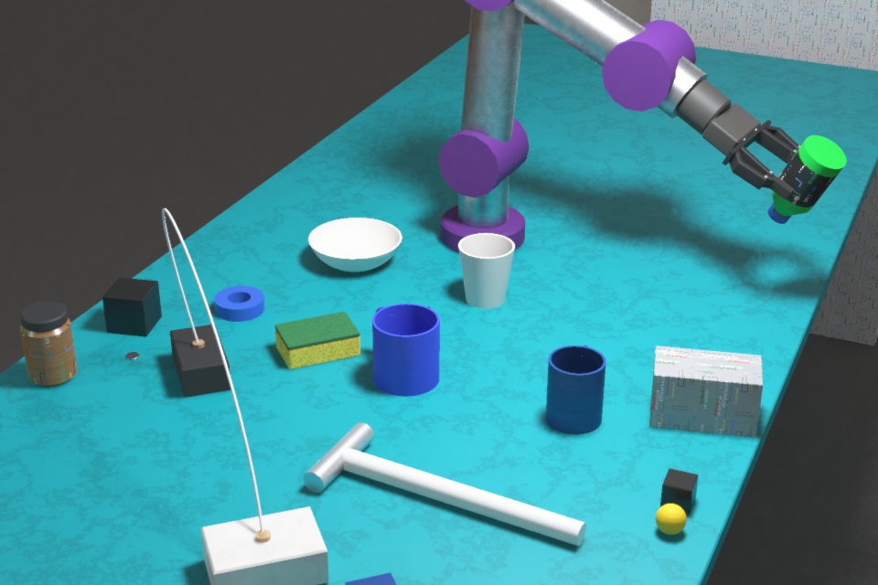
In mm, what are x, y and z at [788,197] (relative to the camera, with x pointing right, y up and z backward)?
(455, 123, -1783)

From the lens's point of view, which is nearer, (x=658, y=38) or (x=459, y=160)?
(x=658, y=38)

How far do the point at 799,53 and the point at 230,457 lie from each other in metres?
1.789

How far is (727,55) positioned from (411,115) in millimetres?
736

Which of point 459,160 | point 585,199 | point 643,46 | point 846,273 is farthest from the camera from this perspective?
point 846,273

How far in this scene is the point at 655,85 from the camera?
71.19 inches

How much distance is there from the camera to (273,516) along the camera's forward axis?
4.610ft

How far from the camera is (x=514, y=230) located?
2.020 metres

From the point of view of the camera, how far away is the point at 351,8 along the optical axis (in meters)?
5.395

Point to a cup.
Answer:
(486, 268)

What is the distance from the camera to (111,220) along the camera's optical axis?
3682 mm

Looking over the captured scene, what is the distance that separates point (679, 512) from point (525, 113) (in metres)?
1.237

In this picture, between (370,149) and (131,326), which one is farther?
(370,149)

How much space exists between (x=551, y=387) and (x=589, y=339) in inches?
8.64

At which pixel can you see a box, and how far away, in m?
(706, 391), 1.591 m

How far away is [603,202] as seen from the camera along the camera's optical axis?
2.190 m

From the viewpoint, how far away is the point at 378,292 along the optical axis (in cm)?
192.0

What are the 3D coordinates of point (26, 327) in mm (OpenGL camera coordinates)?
(-500, -43, -1663)

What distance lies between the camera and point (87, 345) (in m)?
1.792
